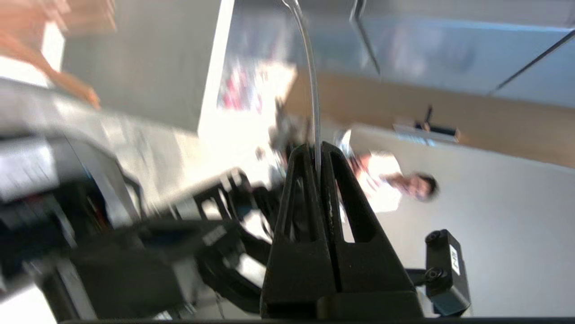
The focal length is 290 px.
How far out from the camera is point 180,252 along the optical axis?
386mm

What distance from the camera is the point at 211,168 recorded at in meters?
1.487

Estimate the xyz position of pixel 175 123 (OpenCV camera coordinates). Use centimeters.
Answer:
(-11.8, -4.4, 31.5)

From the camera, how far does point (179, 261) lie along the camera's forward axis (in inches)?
14.32

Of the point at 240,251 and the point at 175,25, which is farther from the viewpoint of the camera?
the point at 240,251

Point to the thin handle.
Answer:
(313, 90)

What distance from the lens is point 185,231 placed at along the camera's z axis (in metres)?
0.480

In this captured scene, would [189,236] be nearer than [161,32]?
No

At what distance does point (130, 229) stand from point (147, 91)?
315 millimetres

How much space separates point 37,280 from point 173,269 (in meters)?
0.222

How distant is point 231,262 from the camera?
1.326 feet

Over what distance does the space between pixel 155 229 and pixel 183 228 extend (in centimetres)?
6.6

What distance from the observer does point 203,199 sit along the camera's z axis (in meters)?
0.694

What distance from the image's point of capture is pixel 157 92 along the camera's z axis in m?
0.321

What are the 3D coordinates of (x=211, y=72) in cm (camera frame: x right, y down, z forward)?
(-7.7, -9.7, 30.5)

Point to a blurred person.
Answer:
(395, 185)

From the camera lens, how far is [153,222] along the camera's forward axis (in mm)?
534

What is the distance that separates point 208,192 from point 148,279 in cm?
33.7
